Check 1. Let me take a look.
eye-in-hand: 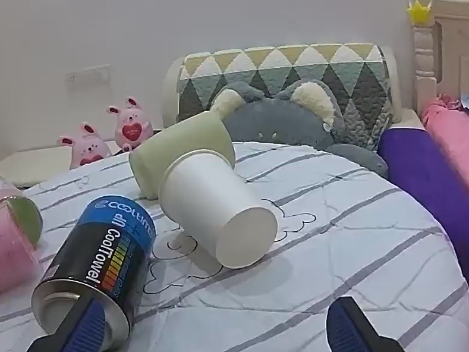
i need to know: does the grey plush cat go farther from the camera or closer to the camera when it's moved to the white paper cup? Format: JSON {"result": "closer"}
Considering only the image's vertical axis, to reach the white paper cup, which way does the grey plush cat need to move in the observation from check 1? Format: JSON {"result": "down"}
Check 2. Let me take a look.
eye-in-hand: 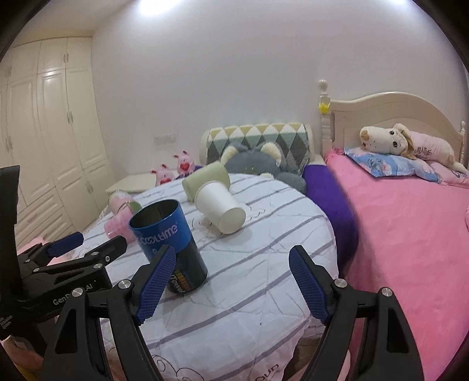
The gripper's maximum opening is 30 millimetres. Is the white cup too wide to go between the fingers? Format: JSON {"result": true}
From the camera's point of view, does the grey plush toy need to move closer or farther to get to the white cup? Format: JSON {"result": "closer"}
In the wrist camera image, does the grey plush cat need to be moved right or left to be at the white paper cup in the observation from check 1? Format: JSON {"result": "left"}
